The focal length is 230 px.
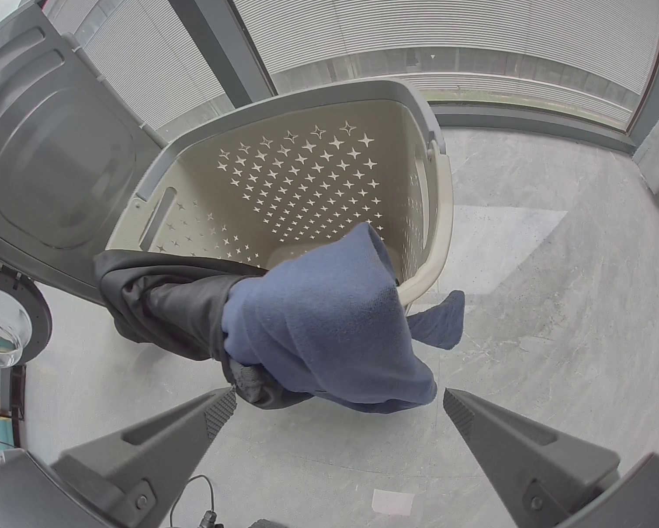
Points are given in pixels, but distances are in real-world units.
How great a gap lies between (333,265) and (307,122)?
0.242 m

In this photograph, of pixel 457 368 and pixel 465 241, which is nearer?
pixel 457 368

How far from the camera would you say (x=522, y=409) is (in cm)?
28.7

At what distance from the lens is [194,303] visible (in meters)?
0.170

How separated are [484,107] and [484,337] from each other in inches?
29.08

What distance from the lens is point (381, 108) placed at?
8.85 inches

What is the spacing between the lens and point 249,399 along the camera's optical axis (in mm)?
154

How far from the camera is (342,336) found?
0.098 m

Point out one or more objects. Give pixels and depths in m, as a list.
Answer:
- blue garment [326, 326]: 0.097 m
- laundry basket [438, 194]: 0.123 m

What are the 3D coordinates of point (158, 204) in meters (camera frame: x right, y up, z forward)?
(-0.261, 0.093, 0.294)

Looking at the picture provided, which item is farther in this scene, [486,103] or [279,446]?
[486,103]

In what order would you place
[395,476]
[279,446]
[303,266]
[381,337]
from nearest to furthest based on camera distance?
[381,337]
[303,266]
[395,476]
[279,446]

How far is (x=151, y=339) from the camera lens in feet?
0.694

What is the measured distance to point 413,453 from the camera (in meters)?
0.313

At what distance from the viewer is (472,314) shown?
1.294 ft

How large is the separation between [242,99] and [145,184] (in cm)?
47.8

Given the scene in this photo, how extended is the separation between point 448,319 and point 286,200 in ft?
1.148

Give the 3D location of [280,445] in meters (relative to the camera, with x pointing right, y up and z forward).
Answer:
(-0.101, -0.368, 0.377)
